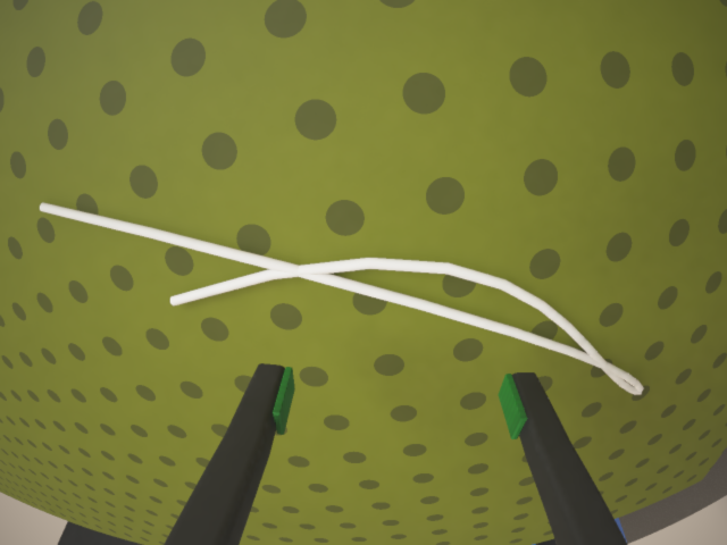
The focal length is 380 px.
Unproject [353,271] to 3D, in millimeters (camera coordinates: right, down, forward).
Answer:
(-3, 0, 127)

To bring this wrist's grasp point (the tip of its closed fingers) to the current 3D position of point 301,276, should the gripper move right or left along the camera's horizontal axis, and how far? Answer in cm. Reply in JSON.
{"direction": "left", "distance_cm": 3.1}

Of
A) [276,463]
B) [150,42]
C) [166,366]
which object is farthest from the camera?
[276,463]

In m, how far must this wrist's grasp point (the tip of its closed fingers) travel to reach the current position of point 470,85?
0.09

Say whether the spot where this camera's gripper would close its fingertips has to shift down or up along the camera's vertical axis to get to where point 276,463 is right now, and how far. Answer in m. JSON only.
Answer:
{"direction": "down", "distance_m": 0.077}

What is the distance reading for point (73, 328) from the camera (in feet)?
0.49

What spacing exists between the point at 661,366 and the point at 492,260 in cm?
12.6

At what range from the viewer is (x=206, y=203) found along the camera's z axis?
0.382ft

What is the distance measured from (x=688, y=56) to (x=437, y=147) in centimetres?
10.2

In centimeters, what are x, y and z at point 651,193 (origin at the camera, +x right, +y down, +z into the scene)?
(10.5, -2.9, 10.7)

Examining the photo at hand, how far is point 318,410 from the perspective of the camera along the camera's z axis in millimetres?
164

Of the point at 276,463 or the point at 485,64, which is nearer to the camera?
the point at 485,64

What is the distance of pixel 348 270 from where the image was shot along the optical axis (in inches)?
4.85

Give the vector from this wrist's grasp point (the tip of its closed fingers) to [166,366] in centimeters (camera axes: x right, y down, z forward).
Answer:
(-10.3, 1.2, 5.1)

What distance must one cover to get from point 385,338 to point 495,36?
11.1 cm

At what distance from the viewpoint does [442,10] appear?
0.09 metres

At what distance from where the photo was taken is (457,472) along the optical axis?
0.19 meters

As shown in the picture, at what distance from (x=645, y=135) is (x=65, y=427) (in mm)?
373

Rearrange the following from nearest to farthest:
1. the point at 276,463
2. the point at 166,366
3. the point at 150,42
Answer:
the point at 150,42 → the point at 166,366 → the point at 276,463

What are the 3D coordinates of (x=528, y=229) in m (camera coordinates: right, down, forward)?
(0.055, -0.014, 0.117)

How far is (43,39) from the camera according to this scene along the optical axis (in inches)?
3.27

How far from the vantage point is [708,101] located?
87 mm

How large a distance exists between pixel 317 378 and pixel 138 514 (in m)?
0.31

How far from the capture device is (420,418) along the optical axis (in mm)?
165

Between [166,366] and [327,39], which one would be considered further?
[166,366]

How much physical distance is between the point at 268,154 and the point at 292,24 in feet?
0.13

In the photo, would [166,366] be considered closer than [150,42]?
No
